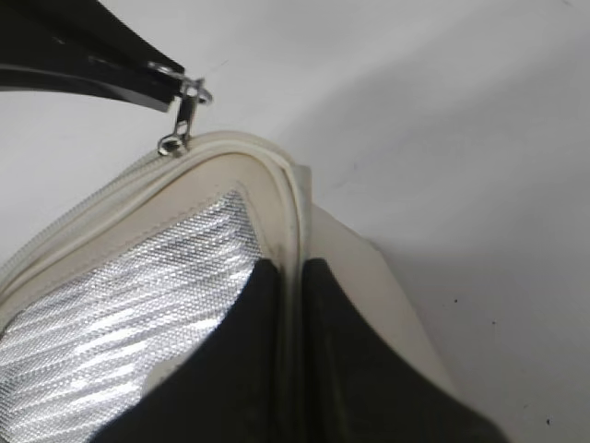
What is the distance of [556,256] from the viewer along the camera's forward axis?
0.219 metres

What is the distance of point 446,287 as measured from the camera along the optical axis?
235 millimetres

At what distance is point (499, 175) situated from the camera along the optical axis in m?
0.244

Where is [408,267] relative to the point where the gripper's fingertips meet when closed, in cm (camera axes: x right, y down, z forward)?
(6.2, 0.9, 12.6)

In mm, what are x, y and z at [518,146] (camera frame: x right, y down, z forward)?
(119, -31, 245)

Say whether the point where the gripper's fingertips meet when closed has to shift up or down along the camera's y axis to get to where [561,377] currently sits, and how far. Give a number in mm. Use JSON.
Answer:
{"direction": "down", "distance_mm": 50}

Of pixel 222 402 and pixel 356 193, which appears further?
pixel 356 193

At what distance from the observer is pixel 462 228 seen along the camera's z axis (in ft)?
0.795

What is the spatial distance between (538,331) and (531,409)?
3.4cm

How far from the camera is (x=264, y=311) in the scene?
9.1cm

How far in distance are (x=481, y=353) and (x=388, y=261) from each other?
65 millimetres

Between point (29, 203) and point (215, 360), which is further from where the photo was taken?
point (29, 203)

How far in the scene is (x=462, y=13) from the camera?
29.1cm

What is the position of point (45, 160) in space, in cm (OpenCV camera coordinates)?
(-23.4, -4.2, 42.5)

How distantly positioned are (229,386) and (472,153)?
0.731 feet

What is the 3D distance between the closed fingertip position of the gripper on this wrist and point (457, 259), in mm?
144

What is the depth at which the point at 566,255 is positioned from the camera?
8.56 inches

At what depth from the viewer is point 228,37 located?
37.8 centimetres

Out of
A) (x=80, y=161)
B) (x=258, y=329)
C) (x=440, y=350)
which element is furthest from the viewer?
(x=80, y=161)

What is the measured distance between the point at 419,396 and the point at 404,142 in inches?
8.87

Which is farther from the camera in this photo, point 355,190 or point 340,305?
point 355,190

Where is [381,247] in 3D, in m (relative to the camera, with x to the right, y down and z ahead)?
(0.048, 0.025, 0.258)

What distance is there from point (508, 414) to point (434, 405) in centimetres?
17.5

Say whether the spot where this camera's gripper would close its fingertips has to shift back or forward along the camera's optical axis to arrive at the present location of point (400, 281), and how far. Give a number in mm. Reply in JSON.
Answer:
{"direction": "forward", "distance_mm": 126}

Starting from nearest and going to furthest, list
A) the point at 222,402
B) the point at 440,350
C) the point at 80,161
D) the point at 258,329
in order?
the point at 222,402 → the point at 258,329 → the point at 440,350 → the point at 80,161

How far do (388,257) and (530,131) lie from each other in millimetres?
102

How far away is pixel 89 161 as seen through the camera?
1.302 feet
